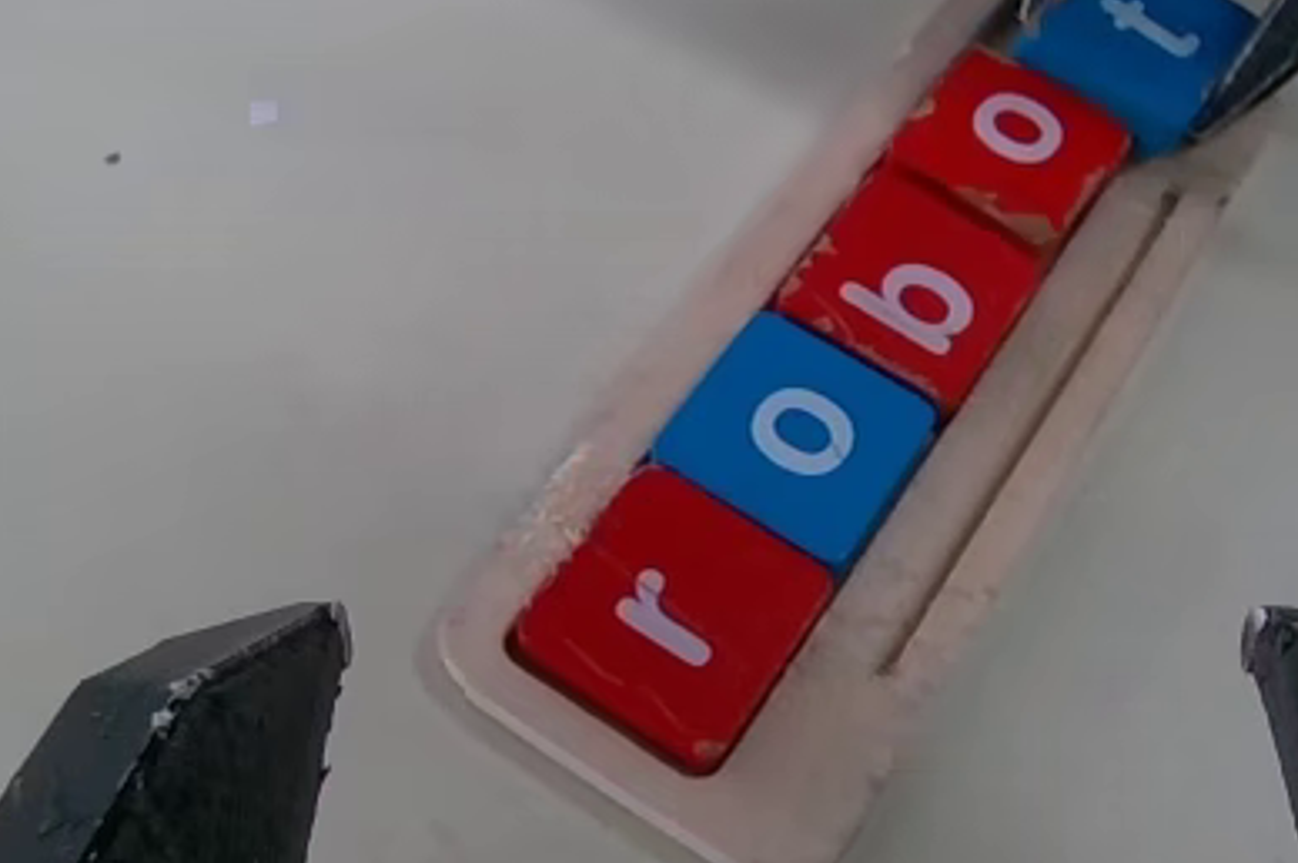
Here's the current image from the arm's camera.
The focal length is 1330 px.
- How much jaw opening does the blue block at (801, 436) require?
- 3 centimeters.
- Teleop here, how wide is the red block at (674, 617) so I can set the jaws?
- 3 centimeters.
- How far do you reckon the blue block at (801, 436) is from the red block at (674, 617)?
- 3 centimeters.
- How far back from the lens is the blue block at (801, 436)?
- 19 centimeters.
- Estimate how far from the lens the red block at (674, 617) is.
- 17 centimeters.
